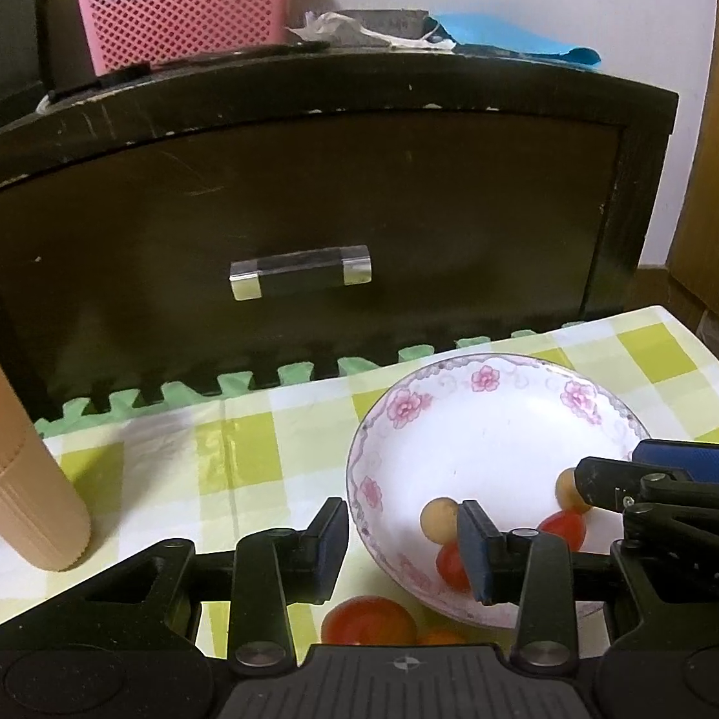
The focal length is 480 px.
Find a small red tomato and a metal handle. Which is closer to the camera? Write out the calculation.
Small red tomato: at (444, 565), depth ≈ 22.4 cm
Metal handle: at (290, 273), depth ≈ 29.0 cm
Comparison: 22.4 < 29.0
Closer to the camera: small red tomato
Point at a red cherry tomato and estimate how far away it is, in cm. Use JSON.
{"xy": [365, 620], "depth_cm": 19.7}
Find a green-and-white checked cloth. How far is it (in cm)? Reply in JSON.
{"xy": [225, 469], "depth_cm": 29.2}
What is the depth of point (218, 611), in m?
0.23
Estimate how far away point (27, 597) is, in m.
0.21
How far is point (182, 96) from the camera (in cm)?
20.9
